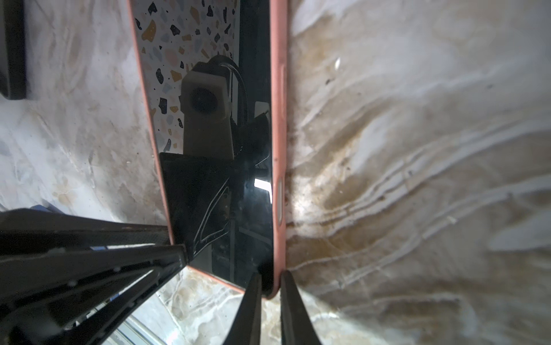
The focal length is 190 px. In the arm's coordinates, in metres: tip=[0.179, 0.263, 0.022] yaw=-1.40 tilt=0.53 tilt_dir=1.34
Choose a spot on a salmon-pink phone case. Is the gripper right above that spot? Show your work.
Salmon-pink phone case: at (144, 32)
Where the gripper would land: (269, 281)
Gap right in the image ≈ -0.058 m
Gap up in the image ≈ 0.106 m
Image right, in the arm's axes = (cos(yaw), sin(yaw)) = (cos(-1.40), sin(-1.40)) = (0.170, -0.985)
Image up, in the arm's axes = (-sin(yaw), cos(yaw)) = (0.985, 0.170)
Move = gap right * image right + gap up * image up = -0.058 * (0.170, -0.985) + 0.106 * (0.985, 0.170) = (0.095, 0.075) m
Goal = tip + move = (0.179, 0.263) + (0.095, 0.075) = (0.274, 0.338) m
Distance to move = sqrt(0.095^2 + 0.075^2) = 0.121 m
Lined up (within 0.02 m)? 0.121 >= 0.02, so no
